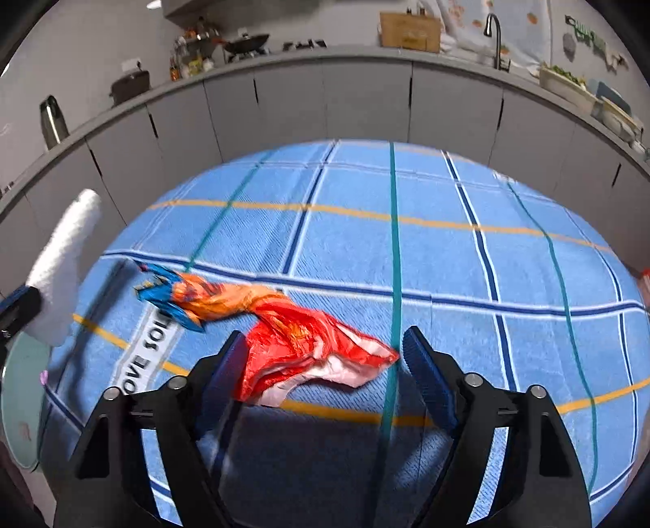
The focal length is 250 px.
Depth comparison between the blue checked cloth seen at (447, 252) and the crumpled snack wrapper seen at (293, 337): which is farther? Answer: I'd go with the blue checked cloth.
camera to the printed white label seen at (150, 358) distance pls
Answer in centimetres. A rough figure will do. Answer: That's 13 cm.
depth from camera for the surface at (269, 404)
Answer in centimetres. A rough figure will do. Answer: Looks like 11 cm.
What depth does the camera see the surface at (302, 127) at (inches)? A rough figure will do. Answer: Maybe 48 in.
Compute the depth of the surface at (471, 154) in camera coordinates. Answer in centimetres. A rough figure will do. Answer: Roughly 96 cm.
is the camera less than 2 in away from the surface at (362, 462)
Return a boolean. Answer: False
